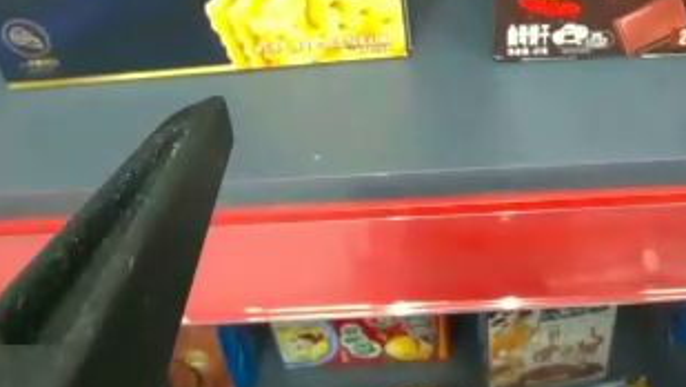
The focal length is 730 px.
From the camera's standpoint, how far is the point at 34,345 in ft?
0.272

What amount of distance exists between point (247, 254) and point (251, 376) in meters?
0.329

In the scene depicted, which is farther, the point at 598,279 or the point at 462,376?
the point at 462,376

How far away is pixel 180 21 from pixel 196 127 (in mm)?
143

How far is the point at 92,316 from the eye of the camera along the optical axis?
84 mm

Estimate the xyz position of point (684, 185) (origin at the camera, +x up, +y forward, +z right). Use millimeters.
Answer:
(2, 208, 102)

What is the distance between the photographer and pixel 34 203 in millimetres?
234

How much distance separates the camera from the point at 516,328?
471 mm

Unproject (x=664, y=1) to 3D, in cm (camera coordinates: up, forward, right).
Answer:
(6.4, 22.8, 10.6)

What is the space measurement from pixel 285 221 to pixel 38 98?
0.105 metres

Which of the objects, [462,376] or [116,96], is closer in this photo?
[116,96]

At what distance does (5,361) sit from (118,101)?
0.190m

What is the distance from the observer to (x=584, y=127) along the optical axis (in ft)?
0.732

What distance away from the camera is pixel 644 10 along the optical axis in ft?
0.757

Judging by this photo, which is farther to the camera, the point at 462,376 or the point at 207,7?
the point at 462,376

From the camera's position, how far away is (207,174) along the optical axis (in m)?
0.119

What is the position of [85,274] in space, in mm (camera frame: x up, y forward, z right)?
(-10, 93, -30)

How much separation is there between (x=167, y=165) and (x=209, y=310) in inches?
5.29

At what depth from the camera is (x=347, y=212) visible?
0.217m

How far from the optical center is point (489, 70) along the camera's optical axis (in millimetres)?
248

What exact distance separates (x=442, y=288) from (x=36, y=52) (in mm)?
157
